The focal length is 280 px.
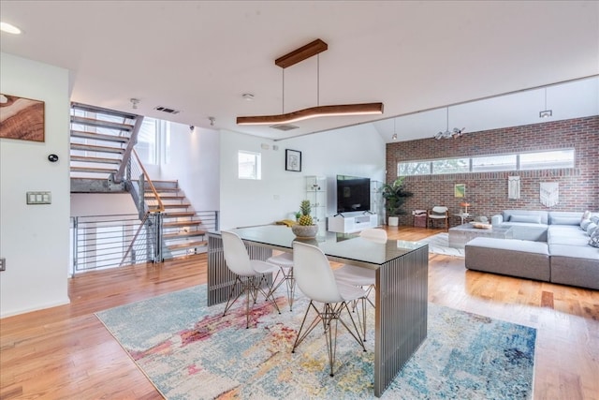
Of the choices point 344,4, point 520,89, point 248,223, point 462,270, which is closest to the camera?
point 344,4

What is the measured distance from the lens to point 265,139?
20.1 ft

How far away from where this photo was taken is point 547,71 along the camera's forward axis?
2.86 metres

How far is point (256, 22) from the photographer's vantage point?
6.84 feet

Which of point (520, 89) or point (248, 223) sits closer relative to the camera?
point (520, 89)

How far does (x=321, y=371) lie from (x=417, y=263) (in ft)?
3.23

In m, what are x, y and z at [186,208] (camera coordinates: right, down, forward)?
(-2.57, 0.19, 6.39)

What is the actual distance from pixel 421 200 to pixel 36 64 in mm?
9468

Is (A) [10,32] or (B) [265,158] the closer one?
(A) [10,32]

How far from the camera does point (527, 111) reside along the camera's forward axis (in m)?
7.20

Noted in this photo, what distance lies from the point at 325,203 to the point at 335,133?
81.2 inches

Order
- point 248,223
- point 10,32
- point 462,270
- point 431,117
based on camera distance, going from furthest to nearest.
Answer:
point 431,117
point 248,223
point 462,270
point 10,32

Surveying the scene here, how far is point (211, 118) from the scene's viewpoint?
466 cm

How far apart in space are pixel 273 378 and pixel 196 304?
1.46 m

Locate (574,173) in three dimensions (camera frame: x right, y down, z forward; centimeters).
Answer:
(678, -65, 693)

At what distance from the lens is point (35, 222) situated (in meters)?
2.73

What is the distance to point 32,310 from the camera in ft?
8.87

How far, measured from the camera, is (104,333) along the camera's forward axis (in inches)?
91.0

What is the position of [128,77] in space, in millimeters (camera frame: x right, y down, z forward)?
(-1843, -1323, 3025)

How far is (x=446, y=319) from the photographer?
8.39 feet

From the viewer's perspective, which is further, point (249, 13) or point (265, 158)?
point (265, 158)

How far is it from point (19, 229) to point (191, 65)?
2.26 metres

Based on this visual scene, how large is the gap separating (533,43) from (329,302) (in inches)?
105
